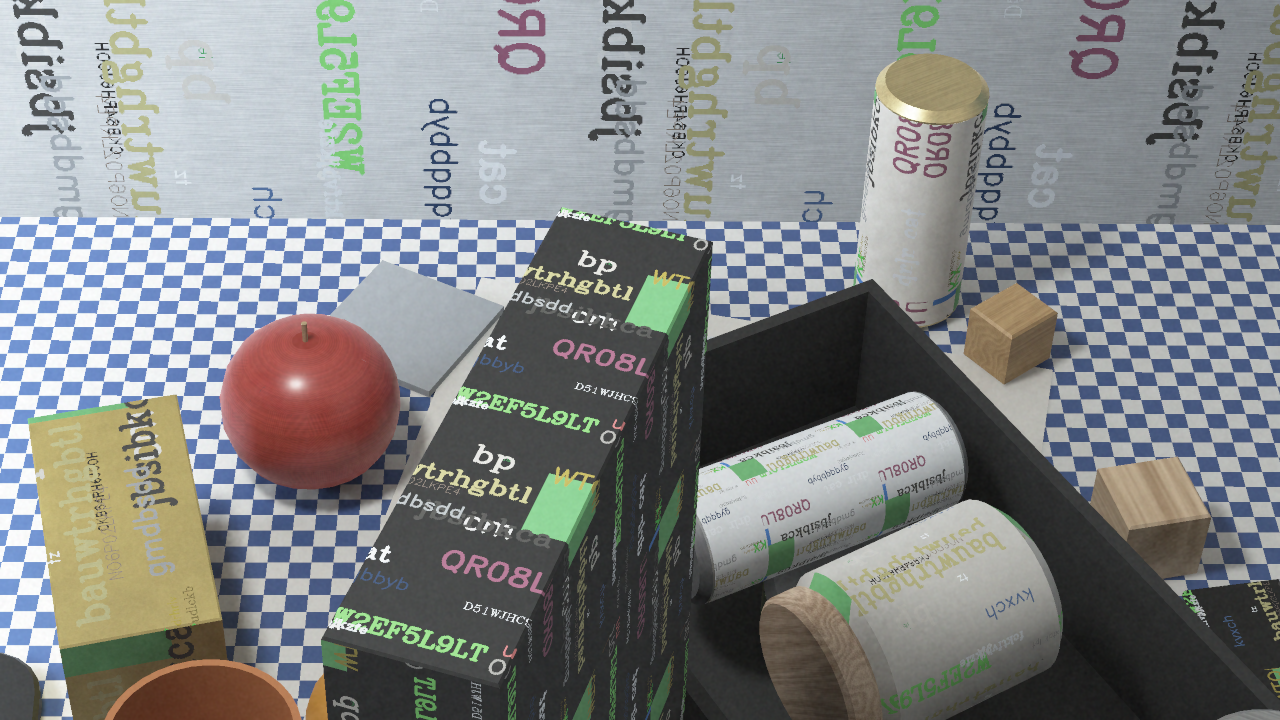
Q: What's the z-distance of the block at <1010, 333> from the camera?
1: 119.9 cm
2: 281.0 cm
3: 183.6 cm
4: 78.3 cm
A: 1: 119.9 cm
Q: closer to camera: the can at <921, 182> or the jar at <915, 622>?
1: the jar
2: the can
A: 1: the jar
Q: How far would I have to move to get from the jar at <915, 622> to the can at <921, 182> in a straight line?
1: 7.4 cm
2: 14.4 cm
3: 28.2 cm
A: 3: 28.2 cm
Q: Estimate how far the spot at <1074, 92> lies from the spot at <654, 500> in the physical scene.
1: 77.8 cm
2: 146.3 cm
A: 1: 77.8 cm
